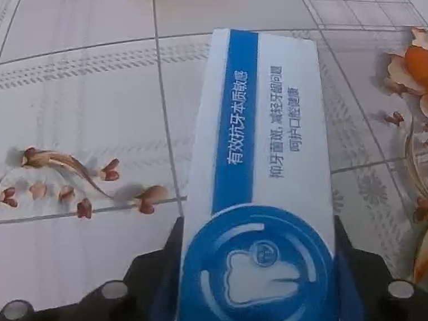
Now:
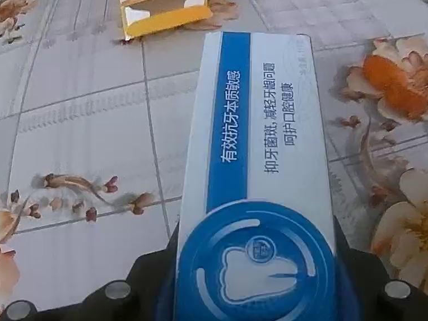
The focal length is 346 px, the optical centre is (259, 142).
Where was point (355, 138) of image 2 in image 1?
[399, 138]
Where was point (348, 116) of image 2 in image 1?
[391, 112]
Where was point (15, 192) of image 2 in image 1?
out of view
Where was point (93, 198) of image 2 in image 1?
[86, 186]
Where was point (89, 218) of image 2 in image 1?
[82, 213]
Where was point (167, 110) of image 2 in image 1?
[183, 77]
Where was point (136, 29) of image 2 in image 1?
out of view
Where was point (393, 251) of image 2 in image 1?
out of view
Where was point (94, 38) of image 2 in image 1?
out of view
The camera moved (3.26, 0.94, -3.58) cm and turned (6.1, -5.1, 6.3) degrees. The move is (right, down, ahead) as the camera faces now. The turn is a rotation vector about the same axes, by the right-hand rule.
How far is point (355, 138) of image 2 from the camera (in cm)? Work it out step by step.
In image 1: (399, 138)
Lens distortion: too large to triangulate
Depth ≈ 20.2 cm
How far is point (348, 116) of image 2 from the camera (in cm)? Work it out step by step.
In image 1: (391, 112)
Lens distortion: too large to triangulate
Depth ≈ 21.3 cm
